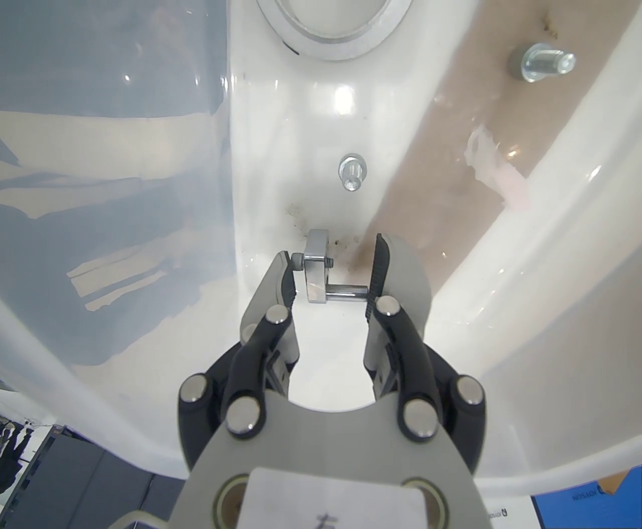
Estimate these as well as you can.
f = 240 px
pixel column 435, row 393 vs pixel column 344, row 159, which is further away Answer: Pixel column 344, row 159
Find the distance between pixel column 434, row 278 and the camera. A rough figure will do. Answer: Approx. 0.15 metres
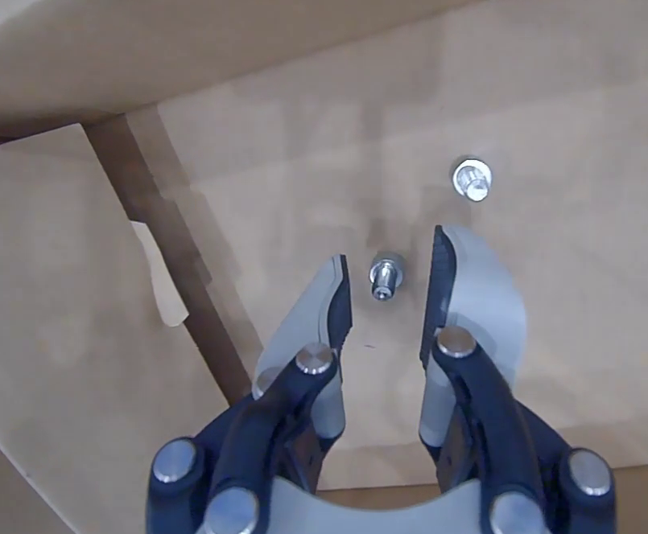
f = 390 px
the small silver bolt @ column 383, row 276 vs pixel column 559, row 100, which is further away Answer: The small silver bolt @ column 383, row 276
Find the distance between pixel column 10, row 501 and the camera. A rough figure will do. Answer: Approx. 0.17 metres
